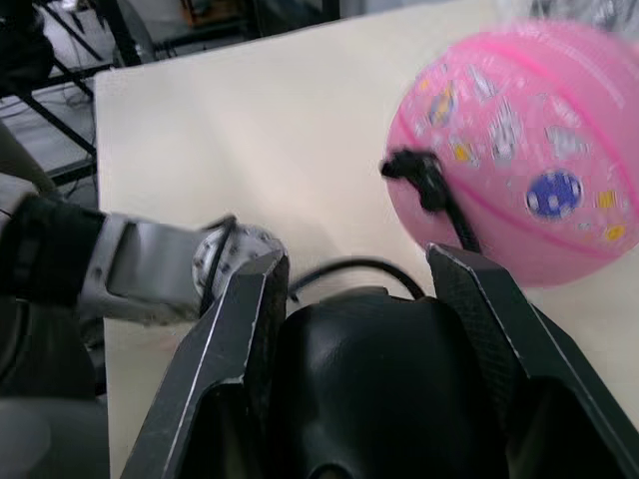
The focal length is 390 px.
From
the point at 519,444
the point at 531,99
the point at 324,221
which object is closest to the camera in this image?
the point at 519,444

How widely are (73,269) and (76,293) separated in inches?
0.53

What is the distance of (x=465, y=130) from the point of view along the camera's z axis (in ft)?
0.661

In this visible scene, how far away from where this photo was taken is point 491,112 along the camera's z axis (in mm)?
196

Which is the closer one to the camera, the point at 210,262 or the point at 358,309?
the point at 358,309

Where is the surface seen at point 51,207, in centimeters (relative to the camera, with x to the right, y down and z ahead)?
(-14.3, -1.5, 20.5)

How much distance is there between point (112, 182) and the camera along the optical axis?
424 mm

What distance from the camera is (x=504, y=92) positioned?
0.641 feet

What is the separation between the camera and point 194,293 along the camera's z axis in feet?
0.724

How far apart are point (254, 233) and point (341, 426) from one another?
182mm

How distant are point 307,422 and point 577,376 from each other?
0.141 ft

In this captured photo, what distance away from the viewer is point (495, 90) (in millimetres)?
197

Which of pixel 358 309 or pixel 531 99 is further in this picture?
pixel 531 99

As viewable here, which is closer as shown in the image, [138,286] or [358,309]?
[358,309]

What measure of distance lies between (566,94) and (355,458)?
0.201 metres

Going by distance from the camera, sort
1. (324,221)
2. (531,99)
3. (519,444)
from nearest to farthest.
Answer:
(519,444), (531,99), (324,221)

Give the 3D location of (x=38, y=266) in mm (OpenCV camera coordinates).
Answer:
(-142, 16, 194)

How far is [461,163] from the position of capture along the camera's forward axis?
0.203 meters

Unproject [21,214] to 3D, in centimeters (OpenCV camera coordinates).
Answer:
(-15.2, -1.1, 19.5)

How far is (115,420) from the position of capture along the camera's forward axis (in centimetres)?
25.6

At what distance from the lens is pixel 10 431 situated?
0.978 ft

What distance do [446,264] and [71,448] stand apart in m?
0.384

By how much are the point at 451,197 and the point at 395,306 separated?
0.460ft
